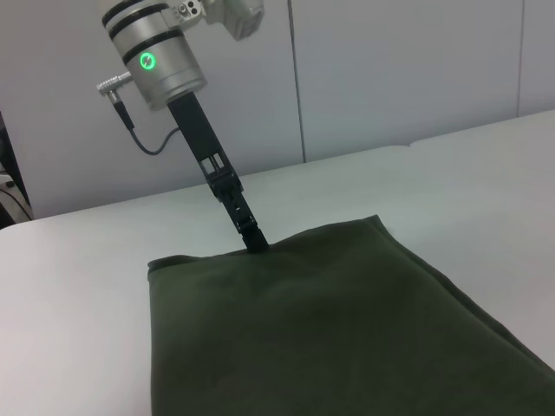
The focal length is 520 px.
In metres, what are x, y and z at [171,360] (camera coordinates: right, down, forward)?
(-0.077, 0.104, 0.365)

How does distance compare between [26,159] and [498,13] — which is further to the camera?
[498,13]

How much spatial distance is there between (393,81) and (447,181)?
240mm

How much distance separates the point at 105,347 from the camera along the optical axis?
0.410m

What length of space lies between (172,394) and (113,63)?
1.665 ft

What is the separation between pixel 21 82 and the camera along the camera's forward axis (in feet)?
2.243

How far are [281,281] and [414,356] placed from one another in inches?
5.56

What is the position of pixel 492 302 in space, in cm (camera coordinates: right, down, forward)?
(15.8, 6.9, 39.9)

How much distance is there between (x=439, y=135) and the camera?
0.881 m

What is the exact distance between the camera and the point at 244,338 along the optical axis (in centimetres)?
37.7

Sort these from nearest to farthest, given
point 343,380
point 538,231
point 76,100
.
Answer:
1. point 343,380
2. point 538,231
3. point 76,100

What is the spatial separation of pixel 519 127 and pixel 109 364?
0.712m

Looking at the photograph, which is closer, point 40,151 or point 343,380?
point 343,380

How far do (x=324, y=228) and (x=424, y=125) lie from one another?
1.347ft

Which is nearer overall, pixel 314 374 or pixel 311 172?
pixel 314 374

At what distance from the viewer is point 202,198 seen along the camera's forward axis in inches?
27.90

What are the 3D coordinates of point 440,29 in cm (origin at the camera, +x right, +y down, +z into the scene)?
(24.3, -28.0, 81.7)

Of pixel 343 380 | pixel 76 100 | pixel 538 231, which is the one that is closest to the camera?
pixel 343 380

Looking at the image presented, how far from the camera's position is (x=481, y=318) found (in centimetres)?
37.7

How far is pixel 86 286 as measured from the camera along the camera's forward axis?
508 millimetres

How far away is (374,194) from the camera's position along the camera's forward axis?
642mm

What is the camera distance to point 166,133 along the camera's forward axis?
0.755m

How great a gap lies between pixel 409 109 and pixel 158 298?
556mm
